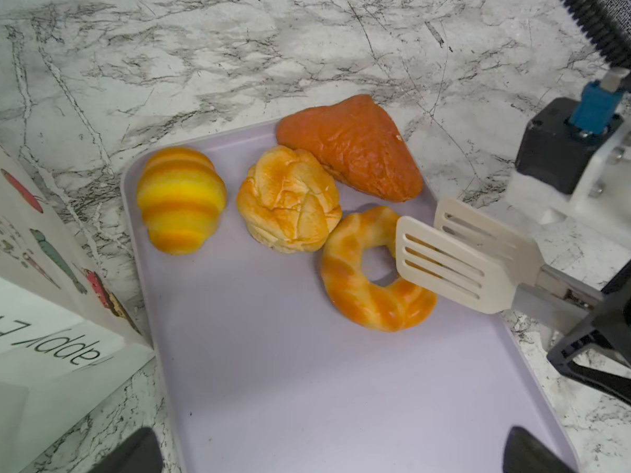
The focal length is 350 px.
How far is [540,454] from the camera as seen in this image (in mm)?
77

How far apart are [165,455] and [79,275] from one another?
0.130 meters

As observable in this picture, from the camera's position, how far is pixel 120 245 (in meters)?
0.301

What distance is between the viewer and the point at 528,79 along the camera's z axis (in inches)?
17.33

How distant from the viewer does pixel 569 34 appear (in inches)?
19.24

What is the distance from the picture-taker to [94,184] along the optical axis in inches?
12.64

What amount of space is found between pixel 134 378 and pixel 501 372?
0.290 metres

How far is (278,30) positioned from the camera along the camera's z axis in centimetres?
42.7

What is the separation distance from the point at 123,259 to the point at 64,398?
10.7 cm

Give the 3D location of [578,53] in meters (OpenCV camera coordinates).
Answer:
(0.362, -0.235, 0.474)

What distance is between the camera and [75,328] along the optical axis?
177 millimetres

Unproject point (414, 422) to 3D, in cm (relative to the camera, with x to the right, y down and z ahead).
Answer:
(7.6, 13.4, 26.2)

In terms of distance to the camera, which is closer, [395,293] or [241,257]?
[395,293]

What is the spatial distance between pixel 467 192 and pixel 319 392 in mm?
238

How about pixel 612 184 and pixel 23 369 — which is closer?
pixel 612 184

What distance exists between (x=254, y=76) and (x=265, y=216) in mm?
192

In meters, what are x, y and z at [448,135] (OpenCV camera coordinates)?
(0.150, -0.105, 0.389)

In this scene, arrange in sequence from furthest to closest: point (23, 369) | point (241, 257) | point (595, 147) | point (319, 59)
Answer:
point (319, 59), point (241, 257), point (23, 369), point (595, 147)

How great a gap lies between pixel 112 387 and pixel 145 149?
200mm

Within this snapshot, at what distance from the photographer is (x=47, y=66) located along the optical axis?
0.369 meters

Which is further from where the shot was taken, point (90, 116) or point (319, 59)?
point (319, 59)

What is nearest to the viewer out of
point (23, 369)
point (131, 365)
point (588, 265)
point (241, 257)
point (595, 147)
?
point (595, 147)

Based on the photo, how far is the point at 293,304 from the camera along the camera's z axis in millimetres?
290
